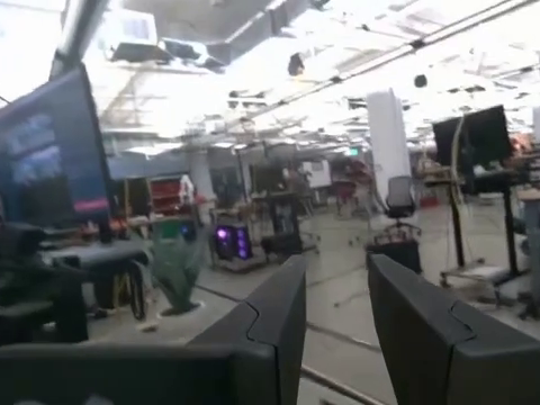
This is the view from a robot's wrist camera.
**Please tell me the depth of the spot at pixel (514, 45) as seen from the camera. No need to be exact. Write numbers in words.**
Four hundred thirty-seven centimetres.

**What's the depth of the spot at pixel (66, 119) in this frame? No need to be exact. Write numbers in words.**
One hundred thirteen centimetres.

**Need to know if the spot at pixel (254, 62) is further from the camera than the spot at pixel (515, 290). Answer yes or no.**
Yes.

**Please compute the straight-line distance between the spot at pixel (287, 66) and the spot at pixel (254, 62). No need to be exact. Write numbers in words.**
Forty-eight centimetres.

**If you stretched a string from the spot at pixel (527, 39) straight to the spot at pixel (515, 290), how long would it be? No need to be exact. Write numbers in words.**
Three hundred thirty-seven centimetres.

**Work out whether the spot at pixel (527, 39) or the spot at pixel (287, 66) is the more distant one.**
The spot at pixel (287, 66).

**What distance is the spot at pixel (295, 249) from the camera at? No need to be exact. Write numbers in words.**
Five hundred thirty-four centimetres.

**how far is the spot at pixel (66, 119) from the spot at pixel (295, 249) in real life
No need to be exact. Write numbers in words.**
Four hundred forty-two centimetres.

